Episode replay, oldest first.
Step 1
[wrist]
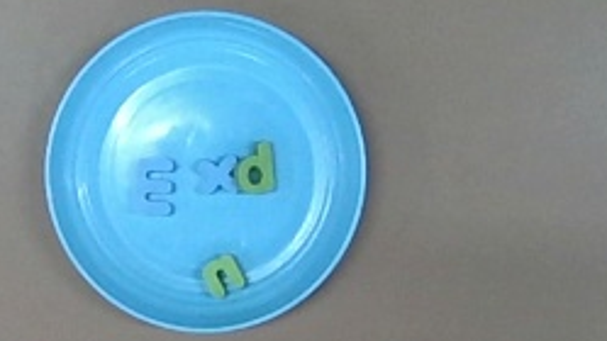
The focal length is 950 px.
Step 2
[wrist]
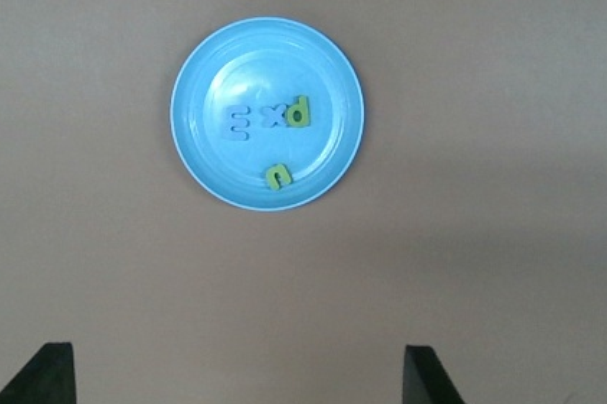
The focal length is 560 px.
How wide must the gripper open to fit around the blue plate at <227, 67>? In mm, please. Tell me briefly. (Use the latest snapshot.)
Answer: I'd put it at 201 millimeters.
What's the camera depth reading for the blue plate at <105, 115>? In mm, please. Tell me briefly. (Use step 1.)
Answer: The depth is 597 millimeters.
